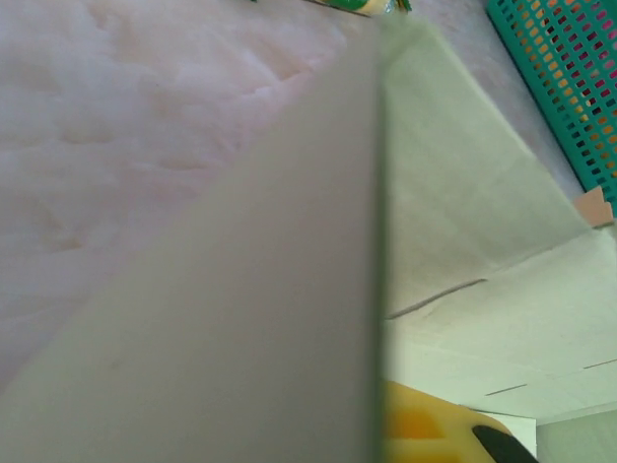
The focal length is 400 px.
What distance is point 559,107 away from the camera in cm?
41.9

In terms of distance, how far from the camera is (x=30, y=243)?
136 mm

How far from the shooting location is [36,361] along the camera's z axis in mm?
123

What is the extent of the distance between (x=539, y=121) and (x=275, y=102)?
1.104 ft

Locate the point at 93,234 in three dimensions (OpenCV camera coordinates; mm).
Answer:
(-80, 1, 148)

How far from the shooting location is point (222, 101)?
0.671 feet

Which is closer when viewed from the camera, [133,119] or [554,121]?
[133,119]

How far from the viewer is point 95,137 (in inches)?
6.38

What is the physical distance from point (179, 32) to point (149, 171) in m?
0.085

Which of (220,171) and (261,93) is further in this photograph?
(261,93)

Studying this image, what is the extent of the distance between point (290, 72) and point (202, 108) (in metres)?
0.070

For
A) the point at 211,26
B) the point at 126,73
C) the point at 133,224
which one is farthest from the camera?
the point at 211,26

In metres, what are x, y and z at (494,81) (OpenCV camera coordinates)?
(0.187, -0.150, 0.400)

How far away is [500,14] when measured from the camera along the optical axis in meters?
0.445

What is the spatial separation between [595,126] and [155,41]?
0.409 meters

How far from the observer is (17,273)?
130 millimetres

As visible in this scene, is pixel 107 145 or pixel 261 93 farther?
pixel 261 93

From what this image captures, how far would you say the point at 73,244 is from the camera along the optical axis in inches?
5.62

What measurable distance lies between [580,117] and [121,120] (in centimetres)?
43.1

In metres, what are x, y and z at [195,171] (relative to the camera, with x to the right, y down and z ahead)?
(-0.051, -0.027, 0.181)

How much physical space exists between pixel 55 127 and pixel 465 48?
37.3cm

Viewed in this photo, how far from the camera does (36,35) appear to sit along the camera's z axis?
16.5 centimetres

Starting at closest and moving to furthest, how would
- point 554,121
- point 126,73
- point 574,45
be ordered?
1. point 126,73
2. point 574,45
3. point 554,121
